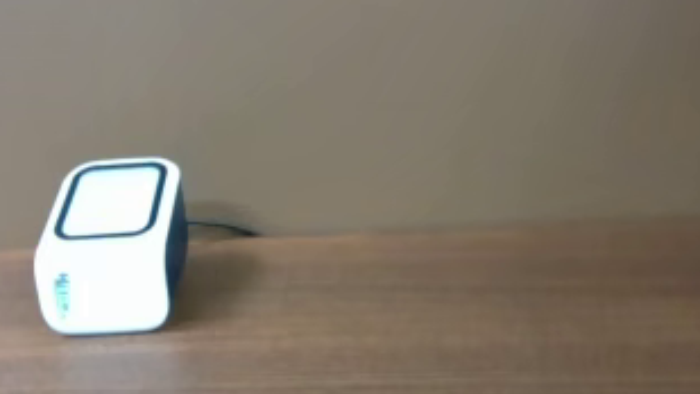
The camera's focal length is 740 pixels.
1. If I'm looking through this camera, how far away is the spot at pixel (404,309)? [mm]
513 millimeters.
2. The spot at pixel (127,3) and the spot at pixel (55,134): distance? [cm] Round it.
13 centimeters.
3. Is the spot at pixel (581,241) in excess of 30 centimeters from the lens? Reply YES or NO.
YES.
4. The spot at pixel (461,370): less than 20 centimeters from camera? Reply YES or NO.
NO.
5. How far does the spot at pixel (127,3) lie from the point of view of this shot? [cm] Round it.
58 centimeters.
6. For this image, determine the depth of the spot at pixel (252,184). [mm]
635 millimeters.
